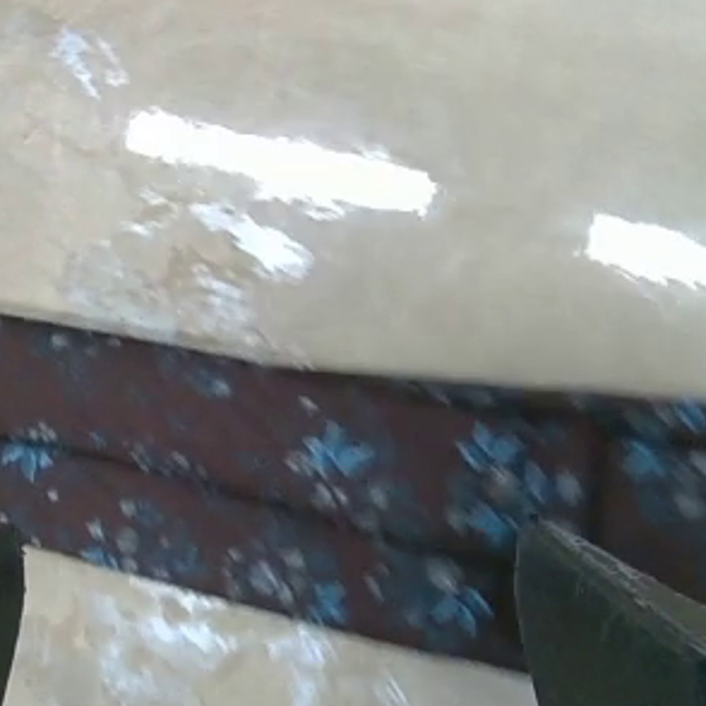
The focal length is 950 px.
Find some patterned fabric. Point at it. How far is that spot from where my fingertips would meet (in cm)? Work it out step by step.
Where the fingertips would meet: at (264, 541), depth ≈ 14.9 cm
Patterned fabric: at (363, 507), depth ≈ 21.3 cm
Forward = object depth - fingertip depth = 21.3 - 14.9 = 6.4 cm
Right of the fingertips ≈ 2.2 cm
Down from the fingertips ≈ 0.0 cm
Distance = √(forward² + right² + down²) = √(6.4² + 2.2² + 0.0²) = 6.8 cm
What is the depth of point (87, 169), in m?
0.246
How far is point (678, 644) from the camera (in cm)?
9.6
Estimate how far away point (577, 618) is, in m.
0.125
